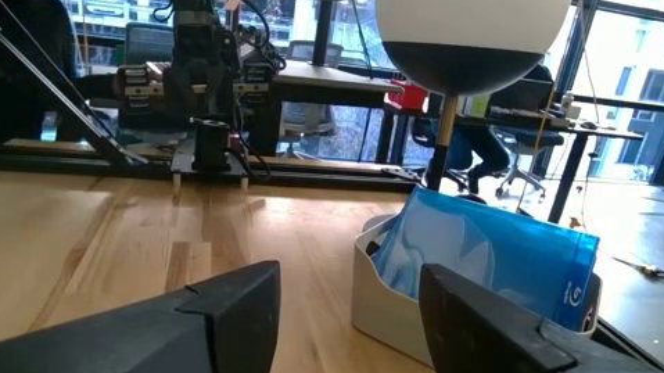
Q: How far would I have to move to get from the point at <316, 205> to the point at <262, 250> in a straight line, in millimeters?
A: ~184 mm
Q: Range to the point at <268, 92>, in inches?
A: ~23.6 in
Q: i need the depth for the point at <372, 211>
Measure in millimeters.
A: ~709 mm
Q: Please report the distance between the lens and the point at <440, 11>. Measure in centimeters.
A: ~44.6 cm
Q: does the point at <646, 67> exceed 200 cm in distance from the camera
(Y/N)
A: Y
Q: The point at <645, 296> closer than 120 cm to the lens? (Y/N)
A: N
